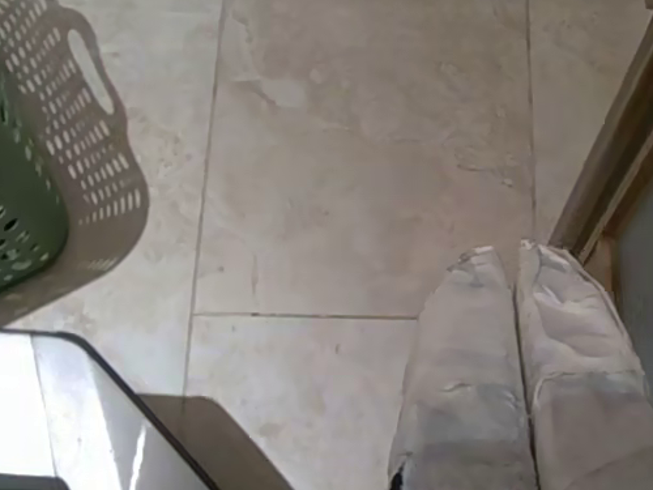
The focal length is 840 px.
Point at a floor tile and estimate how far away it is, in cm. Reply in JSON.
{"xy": [370, 120], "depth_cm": 86.3}
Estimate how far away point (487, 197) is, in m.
0.844
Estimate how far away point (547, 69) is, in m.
0.892
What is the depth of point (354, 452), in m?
0.764
